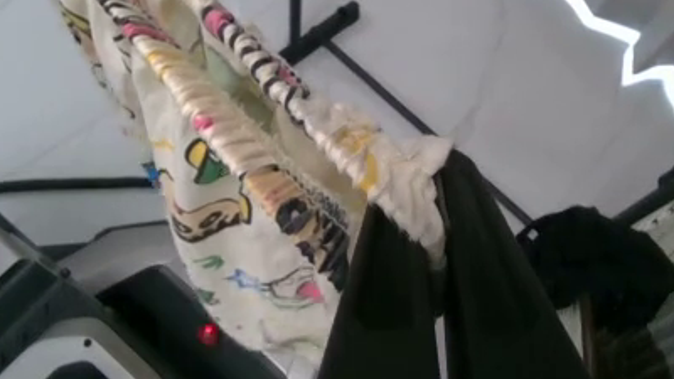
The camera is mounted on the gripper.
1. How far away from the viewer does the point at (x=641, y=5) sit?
1266 mm
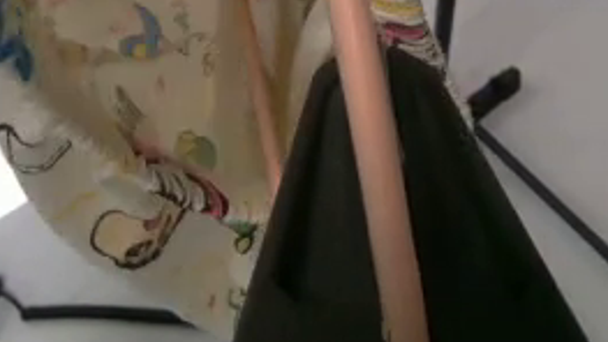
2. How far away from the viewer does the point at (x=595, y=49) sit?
1310 mm
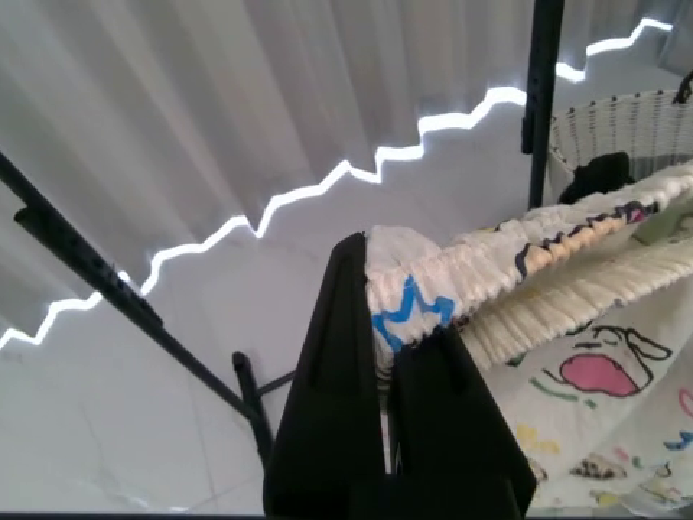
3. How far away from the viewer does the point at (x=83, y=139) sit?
1143 mm
